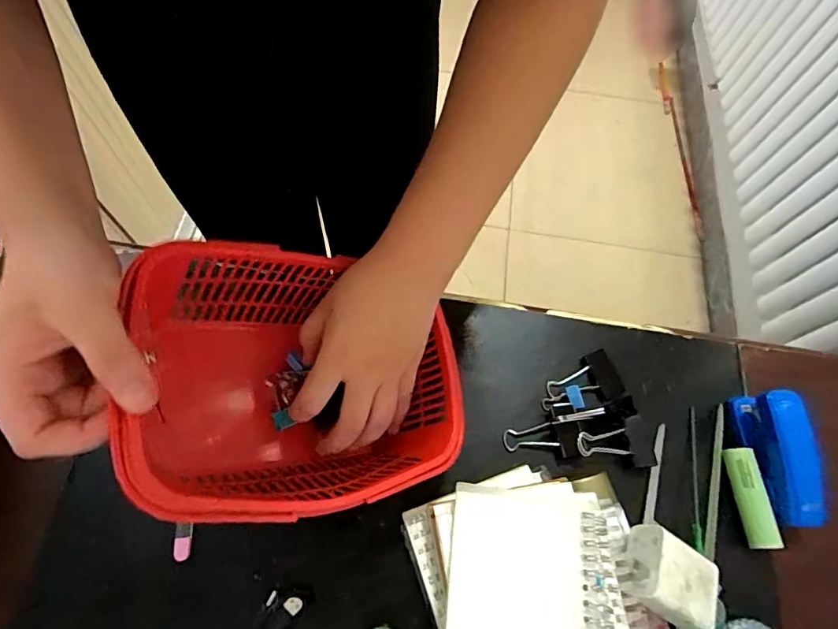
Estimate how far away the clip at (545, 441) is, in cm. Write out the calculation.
Edges: (501, 438), (576, 442)
True span ~ 6.1 cm
Apparent span = sqrt((576 - 501)**2 + (442 - 438)**2) = 75 px
Focal length ~ 470 px
Distance = focal length * true span / apparent span = 470 * 6.1 / 75 = 38.2 cm
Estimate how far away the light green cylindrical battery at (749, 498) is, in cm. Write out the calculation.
Edges: (735, 447), (767, 550)
True span ~ 8.5 cm
Apparent span = sqrt((767 - 735)**2 + (550 - 447)**2) = 108 px
Distance = focal length * true span / apparent span = 470 * 8.5 / 108 = 37.0 cm
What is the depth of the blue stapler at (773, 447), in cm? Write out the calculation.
Edges: (764, 391), (810, 528)
True span ~ 11.4 cm
Apparent span = sqrt((810 - 764)**2 + (528 - 391)**2) = 145 px
Distance = focal length * true span / apparent span = 470 * 11.4 / 145 = 37.0 cm
